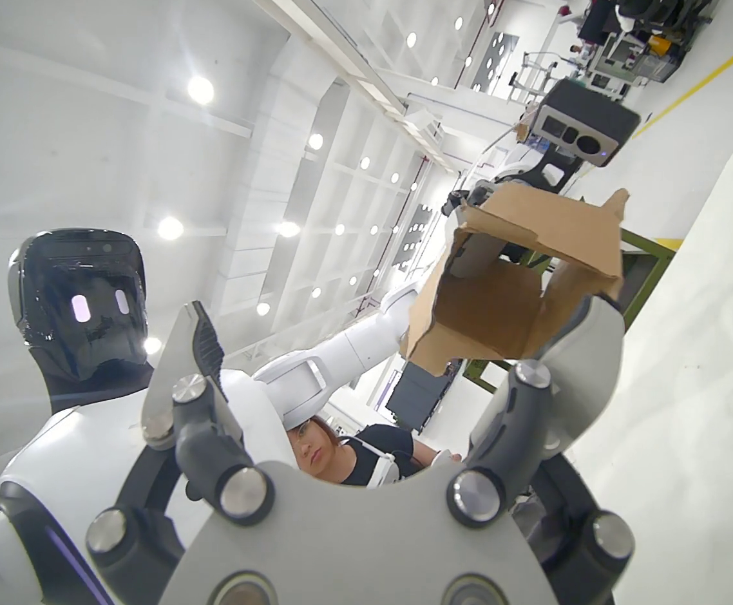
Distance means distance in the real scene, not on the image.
The distance separating the spot at (x=251, y=386) and the spot at (x=446, y=403) is roughly 415.9 centimetres.
The estimated depth of the spot at (x=397, y=462) from the camera is 89.5 centimetres.
Between the spot at (x=251, y=386) and the spot at (x=446, y=403), the one lying at greater depth is the spot at (x=446, y=403).
